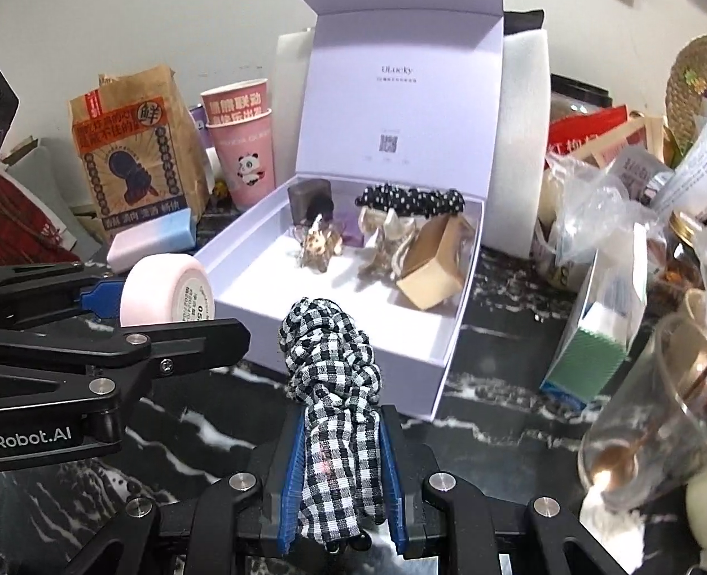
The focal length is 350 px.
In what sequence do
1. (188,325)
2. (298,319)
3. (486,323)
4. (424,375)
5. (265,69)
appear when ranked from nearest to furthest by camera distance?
(188,325), (298,319), (424,375), (486,323), (265,69)

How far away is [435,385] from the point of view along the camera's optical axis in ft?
0.641

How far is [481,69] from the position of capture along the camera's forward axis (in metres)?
0.299

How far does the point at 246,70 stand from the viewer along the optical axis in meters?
0.573

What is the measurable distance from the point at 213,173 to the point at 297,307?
0.491 m

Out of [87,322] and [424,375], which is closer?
[424,375]

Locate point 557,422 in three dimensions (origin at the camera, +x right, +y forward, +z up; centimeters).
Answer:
(15.0, 20.7, -9.4)

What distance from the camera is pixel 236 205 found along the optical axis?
468 millimetres

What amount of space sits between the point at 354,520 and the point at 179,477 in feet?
0.546

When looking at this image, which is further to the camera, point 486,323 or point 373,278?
point 373,278

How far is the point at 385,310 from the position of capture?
0.980ft

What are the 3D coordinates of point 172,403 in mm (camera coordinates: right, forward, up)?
(-142, 234, -88)

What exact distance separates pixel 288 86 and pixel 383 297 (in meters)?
0.305

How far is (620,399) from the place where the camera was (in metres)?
0.163

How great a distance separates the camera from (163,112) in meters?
0.349

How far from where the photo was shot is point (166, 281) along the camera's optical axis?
0.380 ft

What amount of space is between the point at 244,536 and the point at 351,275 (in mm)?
288

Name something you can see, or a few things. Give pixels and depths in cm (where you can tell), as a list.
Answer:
- pink case (163, 291): 11.4 cm
- box (440, 367): 18.5 cm
- green-and-white carton (598, 333): 17.8 cm
- black-and-white checked hair clip (333, 384): 11.1 cm
- glass (660, 418)
